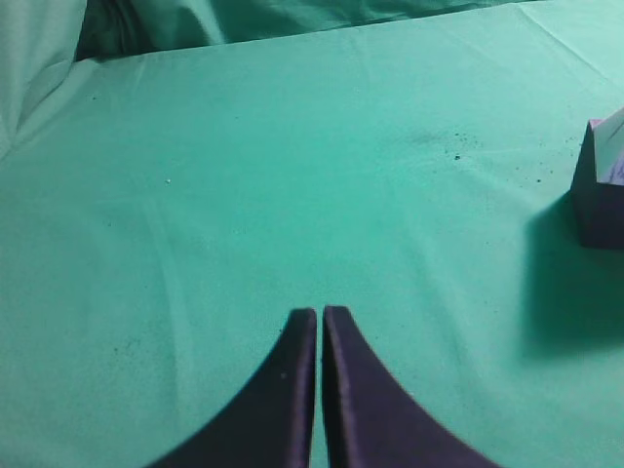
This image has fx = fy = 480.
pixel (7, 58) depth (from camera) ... 51.8 cm
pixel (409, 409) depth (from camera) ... 7.6 cm
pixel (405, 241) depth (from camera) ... 34.0 cm
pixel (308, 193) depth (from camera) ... 39.7 cm
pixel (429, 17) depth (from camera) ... 65.7 cm
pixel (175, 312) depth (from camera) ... 31.9 cm
